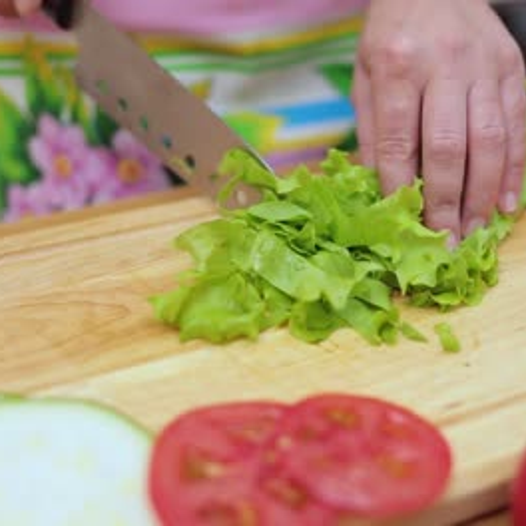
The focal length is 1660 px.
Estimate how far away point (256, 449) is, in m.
0.66
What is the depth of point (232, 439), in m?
0.66
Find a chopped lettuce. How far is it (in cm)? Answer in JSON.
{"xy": [345, 248], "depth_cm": 79.6}
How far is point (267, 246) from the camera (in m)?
0.78
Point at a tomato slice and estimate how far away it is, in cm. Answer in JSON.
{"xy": [363, 455], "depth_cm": 65.7}
